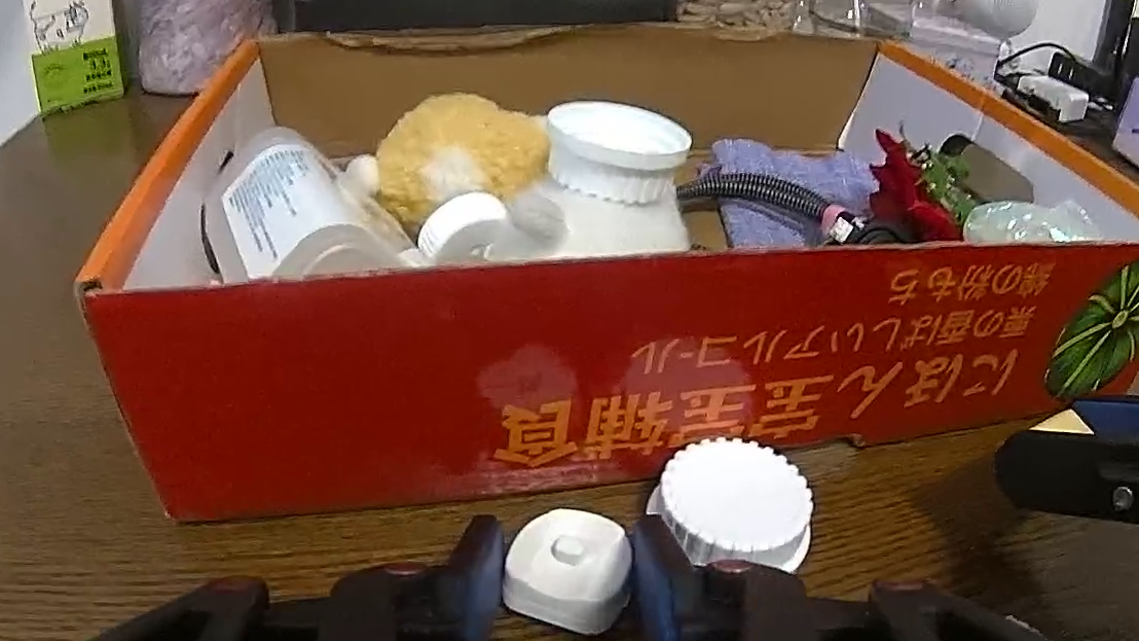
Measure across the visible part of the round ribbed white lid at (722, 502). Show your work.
Actual size ≈ 4.0 cm
Endpoints: (650, 498), (814, 509)
Size in pixels = √((814 − 650)² + (509 − 498)²) = 164 px
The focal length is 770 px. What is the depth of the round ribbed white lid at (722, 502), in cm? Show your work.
Distance = focal length × actual size / size in pixels = 770 × 4.0 / 164 = 18.8 cm
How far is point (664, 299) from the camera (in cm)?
16.2
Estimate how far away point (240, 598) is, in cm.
8.9
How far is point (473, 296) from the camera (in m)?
0.15
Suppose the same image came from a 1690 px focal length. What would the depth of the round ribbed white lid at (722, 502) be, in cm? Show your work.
Distance = focal length × actual size / size in pixels = 1690 × 4.0 / 164 = 41.2 cm
